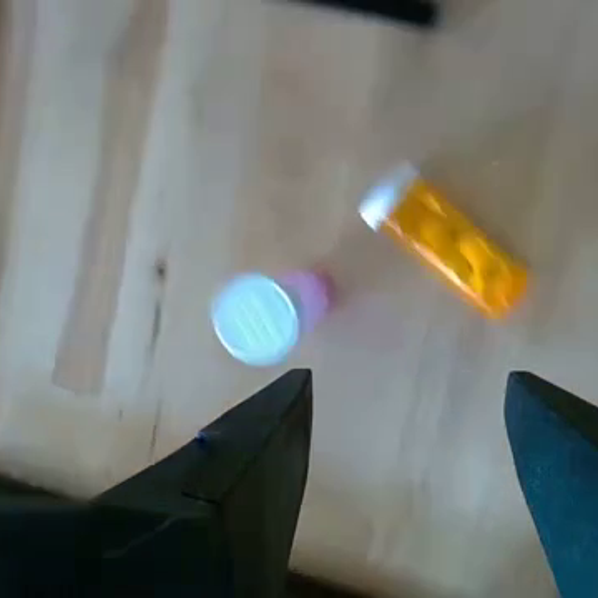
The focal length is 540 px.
In the camera image, which way should you not move to go from the white cap at pixel column 254, row 313 toward the small orange white-capped medicine bottle at pixel column 406, row 208, left or right?
left

Where would the small orange white-capped medicine bottle at pixel column 406, row 208 land, bottom or top, once the image is given a quarter-turn clockwise?
bottom

If the screen darkens row by row starting at the bottom, which of the small orange white-capped medicine bottle at pixel column 406, row 208 or the white cap at pixel column 254, row 313 goes dark first?
the white cap

